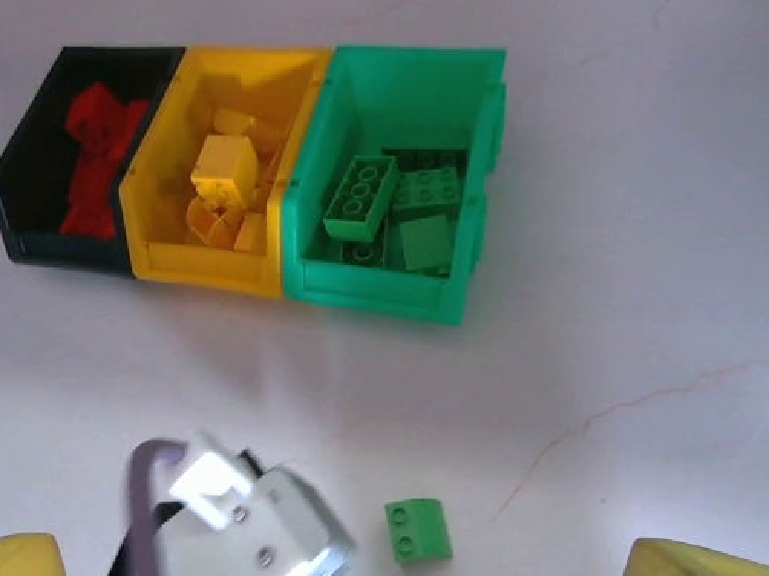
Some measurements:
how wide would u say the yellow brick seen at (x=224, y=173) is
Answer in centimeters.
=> approx. 4.3 cm
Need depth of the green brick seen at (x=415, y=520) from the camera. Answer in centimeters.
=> approx. 33.3 cm
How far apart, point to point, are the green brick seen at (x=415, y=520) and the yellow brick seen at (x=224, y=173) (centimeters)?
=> approx. 25.2 cm
